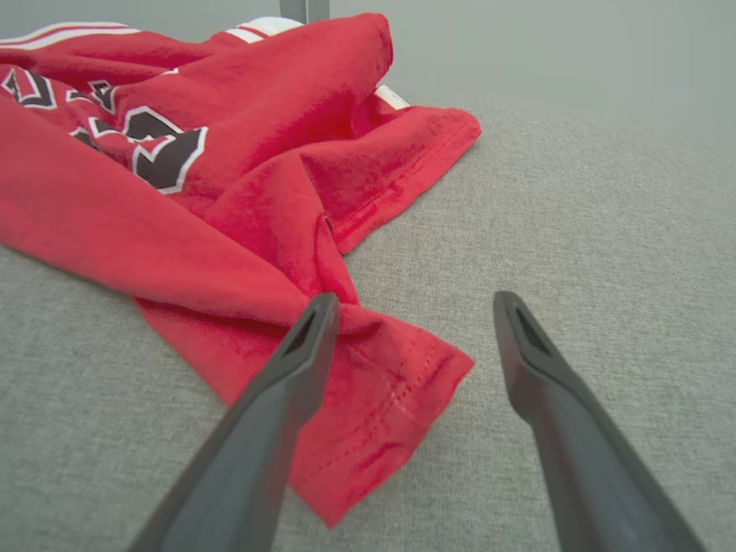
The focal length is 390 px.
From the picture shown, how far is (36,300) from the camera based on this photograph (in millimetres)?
158

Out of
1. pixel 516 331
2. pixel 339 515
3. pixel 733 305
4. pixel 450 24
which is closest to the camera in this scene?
pixel 516 331

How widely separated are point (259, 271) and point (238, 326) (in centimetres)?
2.1

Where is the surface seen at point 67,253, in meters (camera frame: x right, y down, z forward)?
(-0.121, -0.009, 0.165)

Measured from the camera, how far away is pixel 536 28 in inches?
21.66

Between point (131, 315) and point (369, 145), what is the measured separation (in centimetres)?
12.6

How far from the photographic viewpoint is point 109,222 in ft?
0.533

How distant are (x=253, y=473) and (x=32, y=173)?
0.182m

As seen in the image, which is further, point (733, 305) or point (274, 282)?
point (733, 305)

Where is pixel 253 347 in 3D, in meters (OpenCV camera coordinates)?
(-0.040, 0.025, 0.142)

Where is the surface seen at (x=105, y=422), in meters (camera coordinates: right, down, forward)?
(-0.083, 0.047, 0.130)

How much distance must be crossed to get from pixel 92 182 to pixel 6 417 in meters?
0.092

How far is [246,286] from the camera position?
14.2 cm

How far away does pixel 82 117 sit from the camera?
21.0 cm

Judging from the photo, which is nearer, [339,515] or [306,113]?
[339,515]

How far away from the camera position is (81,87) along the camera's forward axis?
0.250 metres

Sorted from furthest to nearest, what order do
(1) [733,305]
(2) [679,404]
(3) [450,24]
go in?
(3) [450,24]
(1) [733,305]
(2) [679,404]

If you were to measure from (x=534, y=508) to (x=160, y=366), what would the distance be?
0.133m

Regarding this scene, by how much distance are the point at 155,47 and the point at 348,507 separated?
0.966ft

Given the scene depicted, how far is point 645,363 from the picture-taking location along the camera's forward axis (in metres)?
0.152

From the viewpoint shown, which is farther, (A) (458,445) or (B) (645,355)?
(B) (645,355)

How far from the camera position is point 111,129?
206mm

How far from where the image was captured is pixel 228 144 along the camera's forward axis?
181 mm
